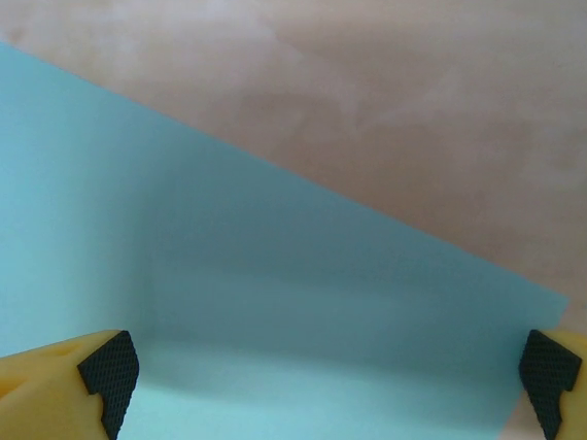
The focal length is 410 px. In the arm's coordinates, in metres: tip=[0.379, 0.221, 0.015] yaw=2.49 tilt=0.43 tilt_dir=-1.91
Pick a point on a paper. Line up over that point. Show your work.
Paper: pixel (142, 226)
Where the gripper would land: (334, 342)
Error right in the picture: about -0.049 m
Error up in the picture: about 0.028 m
Picture right, in the arm's axes = (cos(yaw), sin(yaw)) = (cos(2.49), sin(2.49)) = (-0.795, 0.606)
Picture up, in the arm's axes = (-sin(yaw), cos(yaw)) = (-0.606, -0.795)
Move = error right * picture right + error up * picture up = -0.049 * (-0.795, 0.606) + 0.028 * (-0.606, -0.795) = (0.022, -0.052) m
Goal = tip + move = (0.379, 0.221) + (0.022, -0.052) = (0.401, 0.169) m
Length of the move = sqrt(0.022^2 + (-0.052)^2) = 0.056 m
Lined up to begin with (within 0.02 m)? 0.056 >= 0.02, so no
